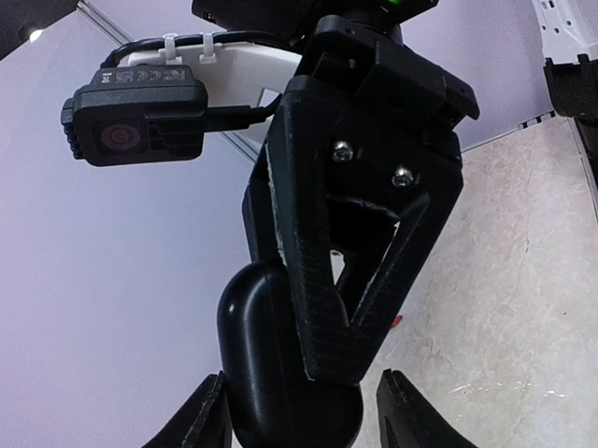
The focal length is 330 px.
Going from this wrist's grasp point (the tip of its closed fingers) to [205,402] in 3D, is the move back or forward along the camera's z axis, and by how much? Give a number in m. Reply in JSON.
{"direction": "back", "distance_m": 0.020}

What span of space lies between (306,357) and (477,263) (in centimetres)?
38.5

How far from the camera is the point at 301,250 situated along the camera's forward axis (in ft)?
0.285

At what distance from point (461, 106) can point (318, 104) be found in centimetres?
5.1

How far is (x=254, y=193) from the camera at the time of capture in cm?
13.4

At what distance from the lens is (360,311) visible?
9.2 cm

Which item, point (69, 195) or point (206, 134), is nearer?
point (69, 195)

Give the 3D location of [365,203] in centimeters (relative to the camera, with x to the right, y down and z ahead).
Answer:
(2.2, -0.7, 11.0)

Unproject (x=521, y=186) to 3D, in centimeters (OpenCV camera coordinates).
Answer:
(32.2, -5.6, 40.3)

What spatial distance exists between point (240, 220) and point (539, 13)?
77.9 centimetres

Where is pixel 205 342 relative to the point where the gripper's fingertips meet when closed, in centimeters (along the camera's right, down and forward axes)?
(-22.4, 22.4, 62.5)

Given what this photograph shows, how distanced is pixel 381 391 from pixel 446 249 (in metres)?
0.406

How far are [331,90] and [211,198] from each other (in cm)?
76.3

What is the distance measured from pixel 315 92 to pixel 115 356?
70.7 centimetres

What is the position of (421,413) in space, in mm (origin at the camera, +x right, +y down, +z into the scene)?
(29, 46, 67)

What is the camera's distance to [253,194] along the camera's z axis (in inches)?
5.28

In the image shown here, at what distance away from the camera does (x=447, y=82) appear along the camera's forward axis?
0.098 metres

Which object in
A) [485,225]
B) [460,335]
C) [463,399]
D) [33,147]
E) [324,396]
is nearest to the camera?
[324,396]

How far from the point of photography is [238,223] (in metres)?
0.852

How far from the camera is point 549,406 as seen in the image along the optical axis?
20.7 cm

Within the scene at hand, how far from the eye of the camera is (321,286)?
8.6 cm

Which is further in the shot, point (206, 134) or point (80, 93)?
point (206, 134)

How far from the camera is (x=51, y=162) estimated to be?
58.6cm

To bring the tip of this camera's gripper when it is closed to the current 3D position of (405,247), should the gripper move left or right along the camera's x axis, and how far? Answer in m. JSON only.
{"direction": "right", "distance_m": 0.033}

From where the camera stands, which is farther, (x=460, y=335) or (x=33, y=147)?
(x=33, y=147)

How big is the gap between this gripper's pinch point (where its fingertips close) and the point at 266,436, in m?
0.020

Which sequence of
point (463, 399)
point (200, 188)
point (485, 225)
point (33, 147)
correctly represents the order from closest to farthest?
point (463, 399) → point (485, 225) → point (33, 147) → point (200, 188)
